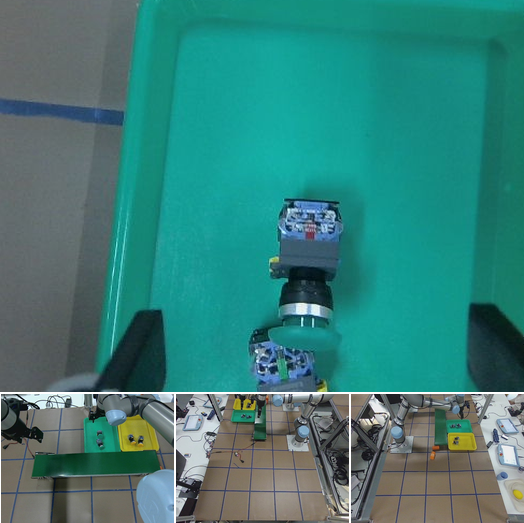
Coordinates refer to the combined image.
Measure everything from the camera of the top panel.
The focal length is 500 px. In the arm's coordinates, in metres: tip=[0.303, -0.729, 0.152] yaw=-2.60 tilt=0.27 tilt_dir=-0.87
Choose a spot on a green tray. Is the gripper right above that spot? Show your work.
Green tray: pixel (360, 96)
Spot straight below the gripper: (308, 276)
Gap right in the image ≈ 0.037 m
Gap up in the image ≈ 0.107 m
Image right, in the arm's axes = (cos(yaw), sin(yaw)) = (cos(-2.60), sin(-2.60)) = (-0.857, -0.516)
Image up, in the arm's axes = (-sin(yaw), cos(yaw)) = (0.516, -0.857)
Move = gap right × image right + gap up × image up = 0.037 × (-0.857, -0.516) + 0.107 × (0.516, -0.857) = (0.024, -0.111) m
New position = tip + move = (0.303, -0.729) + (0.024, -0.111) = (0.327, -0.840) m
Distance to move = √(0.024² + (-0.111)²) = 0.114 m
Lined up (within 0.02 m)? 0.114 ≥ 0.02, so no
